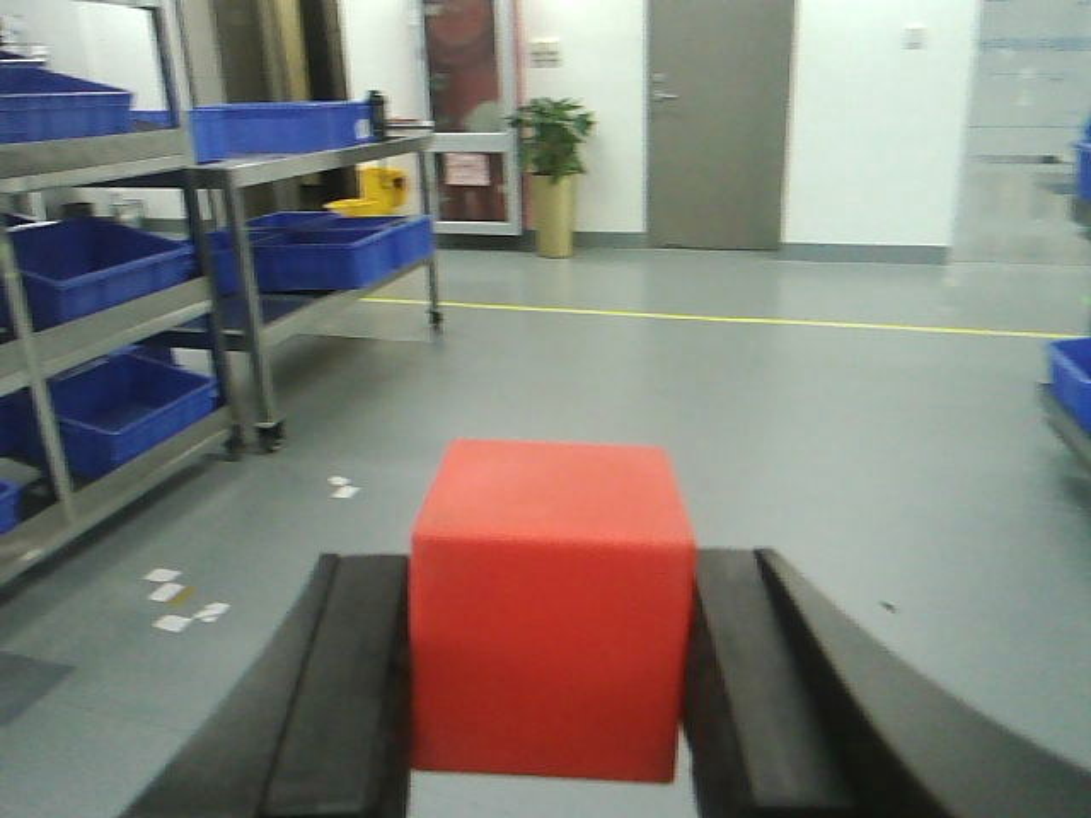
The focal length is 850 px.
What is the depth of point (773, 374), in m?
3.030
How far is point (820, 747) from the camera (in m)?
0.081
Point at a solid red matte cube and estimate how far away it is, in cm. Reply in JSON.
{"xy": [554, 554], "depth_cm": 11.1}
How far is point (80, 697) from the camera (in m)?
1.574
